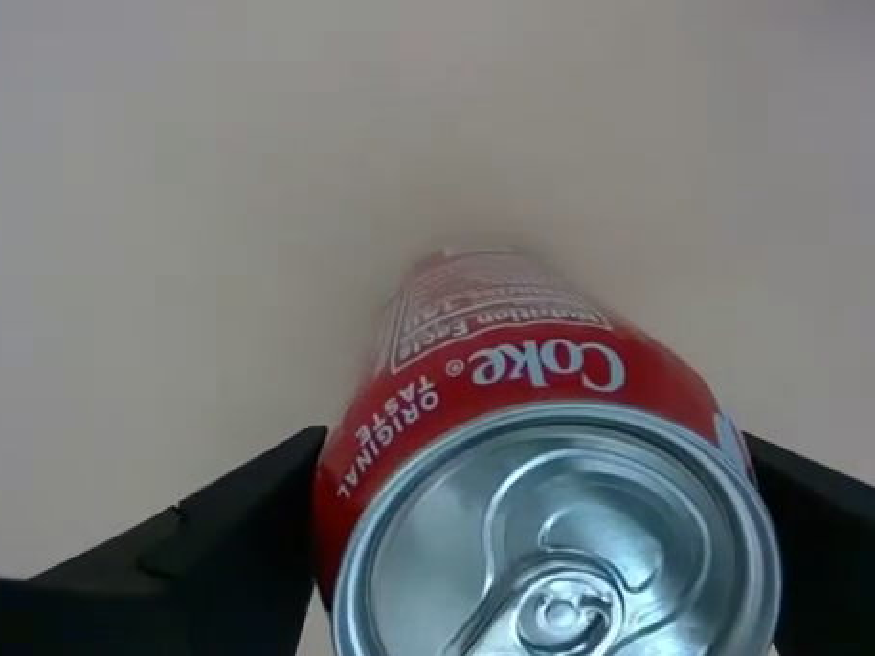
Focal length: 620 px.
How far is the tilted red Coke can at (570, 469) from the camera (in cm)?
8.0
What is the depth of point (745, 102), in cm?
17.9
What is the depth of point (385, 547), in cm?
7.3
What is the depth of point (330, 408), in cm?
18.3
